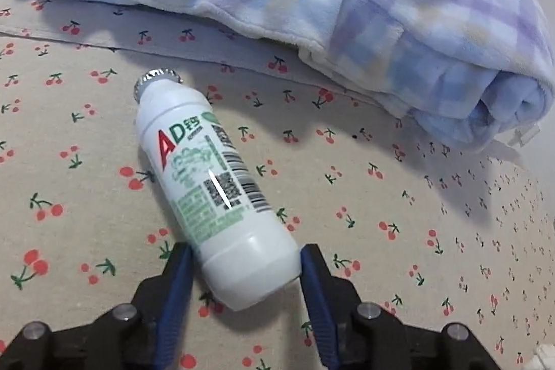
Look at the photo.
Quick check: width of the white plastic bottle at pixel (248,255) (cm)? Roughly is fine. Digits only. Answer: 3
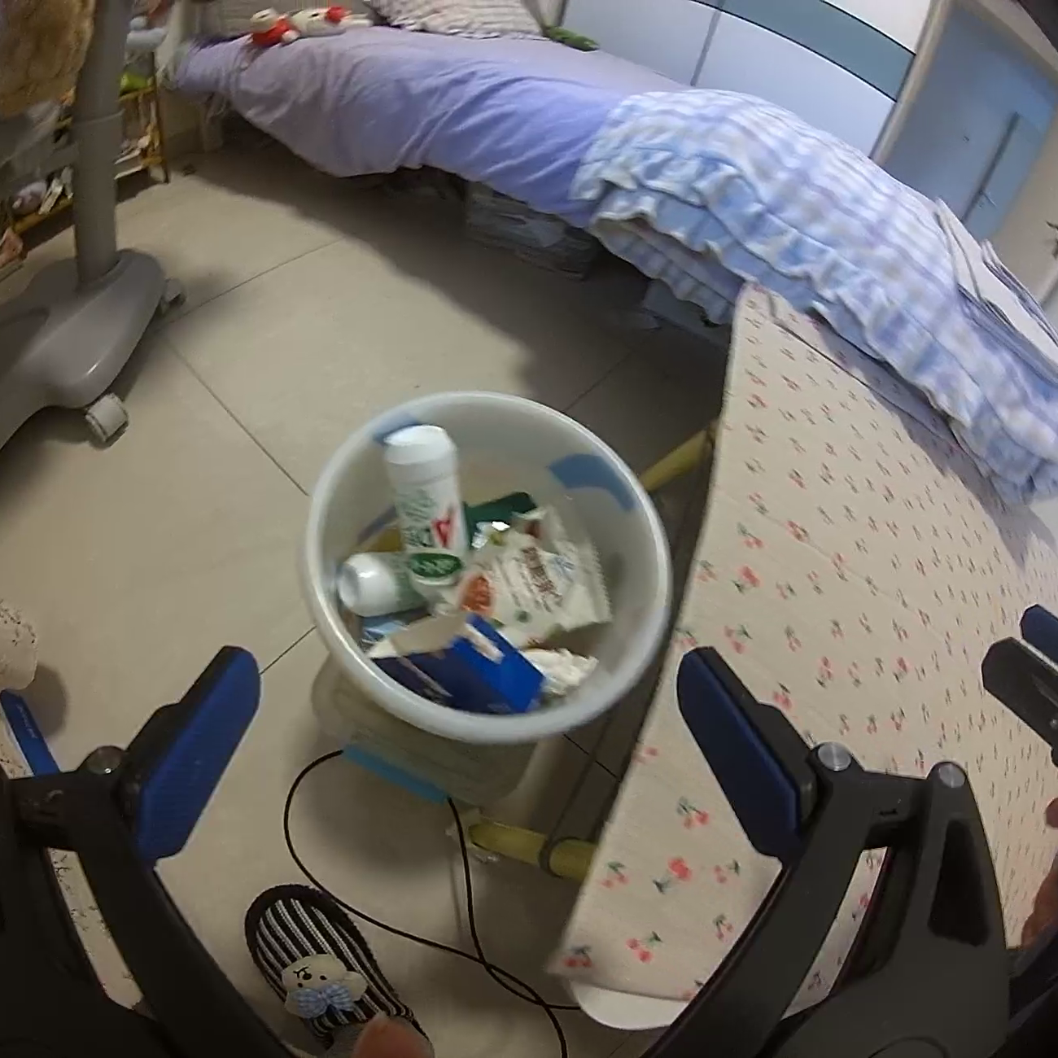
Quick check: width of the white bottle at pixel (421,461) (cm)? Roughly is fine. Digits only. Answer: 4
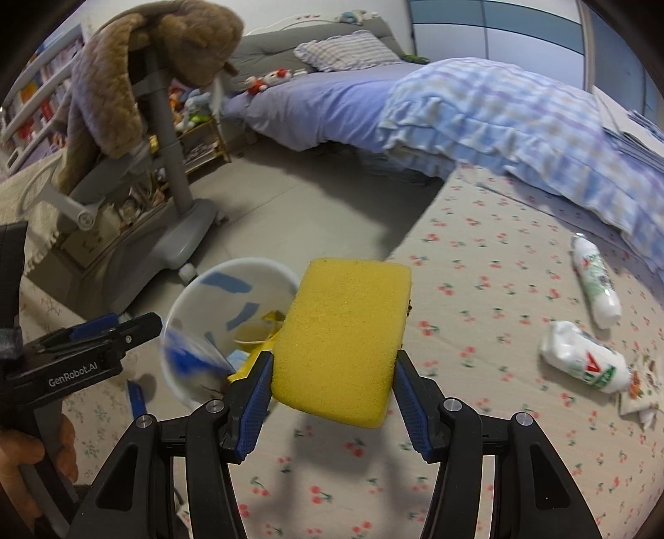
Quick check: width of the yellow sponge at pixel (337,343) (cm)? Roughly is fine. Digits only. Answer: 6
